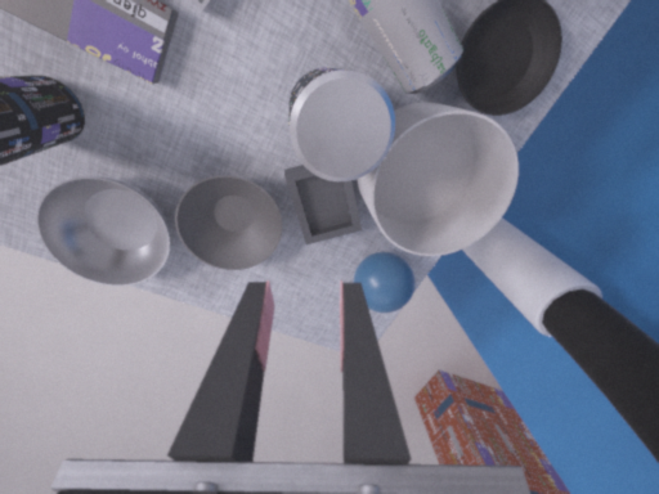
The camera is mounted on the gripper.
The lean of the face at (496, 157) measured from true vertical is 0 degrees.
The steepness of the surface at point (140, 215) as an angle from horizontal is 0 degrees.
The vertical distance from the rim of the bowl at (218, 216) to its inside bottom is 1 inch.
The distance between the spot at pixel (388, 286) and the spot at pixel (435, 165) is 5 inches.
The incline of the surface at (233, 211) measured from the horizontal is 0 degrees.
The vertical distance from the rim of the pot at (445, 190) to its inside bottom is 3 inches.
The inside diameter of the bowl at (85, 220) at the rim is 4 inches.
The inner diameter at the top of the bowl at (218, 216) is 4 inches.
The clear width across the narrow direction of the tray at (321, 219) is 2 inches.
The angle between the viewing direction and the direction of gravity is 29 degrees.
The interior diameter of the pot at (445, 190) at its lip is 5 inches.
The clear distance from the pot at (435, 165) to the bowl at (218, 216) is 3 inches.
